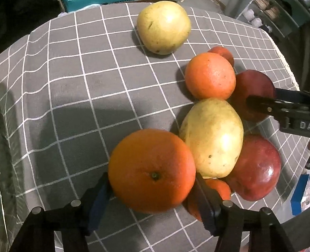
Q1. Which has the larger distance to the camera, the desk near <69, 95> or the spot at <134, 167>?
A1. The desk near <69, 95>

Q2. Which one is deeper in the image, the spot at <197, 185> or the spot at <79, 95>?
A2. The spot at <79, 95>

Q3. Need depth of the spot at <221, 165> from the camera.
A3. Roughly 4 inches

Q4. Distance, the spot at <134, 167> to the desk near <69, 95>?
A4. Roughly 4 inches

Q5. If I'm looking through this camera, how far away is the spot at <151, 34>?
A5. Roughly 5 inches

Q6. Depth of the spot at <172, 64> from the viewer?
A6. Roughly 7 inches

